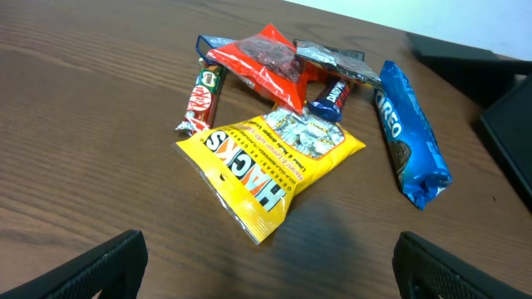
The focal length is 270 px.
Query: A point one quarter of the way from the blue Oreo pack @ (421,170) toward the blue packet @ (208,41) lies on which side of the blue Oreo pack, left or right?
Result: Left
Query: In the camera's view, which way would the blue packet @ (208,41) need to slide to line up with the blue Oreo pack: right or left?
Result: Right
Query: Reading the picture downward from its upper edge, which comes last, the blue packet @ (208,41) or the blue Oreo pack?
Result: The blue Oreo pack
